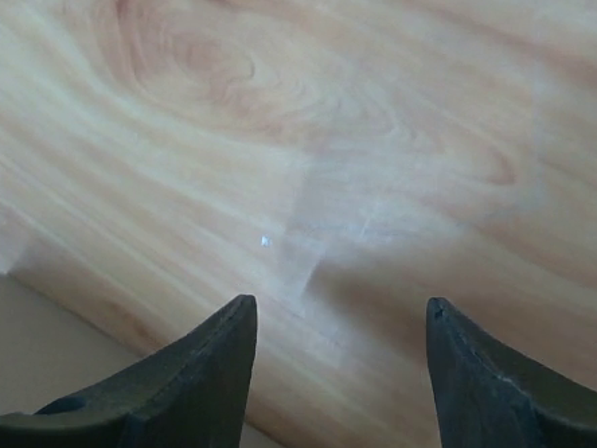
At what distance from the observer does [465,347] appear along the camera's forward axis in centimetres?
10.1

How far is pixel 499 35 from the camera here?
0.446ft

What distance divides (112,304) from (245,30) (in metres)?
0.117

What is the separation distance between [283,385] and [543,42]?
0.132m

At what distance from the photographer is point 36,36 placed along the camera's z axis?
217 mm

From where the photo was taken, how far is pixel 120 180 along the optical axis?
203mm

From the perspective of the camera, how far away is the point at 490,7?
0.137m

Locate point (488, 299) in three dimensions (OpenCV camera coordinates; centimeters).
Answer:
(5.4, 2.1, 14.3)

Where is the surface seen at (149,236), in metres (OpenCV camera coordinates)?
(-0.055, 0.005, 0.199)

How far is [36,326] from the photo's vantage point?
0.686 ft

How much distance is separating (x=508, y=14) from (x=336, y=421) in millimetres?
133

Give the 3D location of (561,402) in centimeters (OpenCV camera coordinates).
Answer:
(3.9, 2.6, 7.3)

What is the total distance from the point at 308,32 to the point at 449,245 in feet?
0.254

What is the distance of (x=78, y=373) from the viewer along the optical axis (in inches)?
7.49

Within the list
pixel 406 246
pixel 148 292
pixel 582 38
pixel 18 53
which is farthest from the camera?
pixel 18 53

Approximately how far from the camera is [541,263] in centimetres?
13.6

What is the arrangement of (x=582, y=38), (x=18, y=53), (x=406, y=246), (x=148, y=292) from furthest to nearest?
(x=18, y=53)
(x=148, y=292)
(x=406, y=246)
(x=582, y=38)

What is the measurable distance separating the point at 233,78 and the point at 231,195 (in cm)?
3.9

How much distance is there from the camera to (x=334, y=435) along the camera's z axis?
0.171m

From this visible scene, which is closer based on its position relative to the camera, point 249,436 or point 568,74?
point 568,74

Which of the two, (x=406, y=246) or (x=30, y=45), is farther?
(x=30, y=45)

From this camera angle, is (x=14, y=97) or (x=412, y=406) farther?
(x=14, y=97)
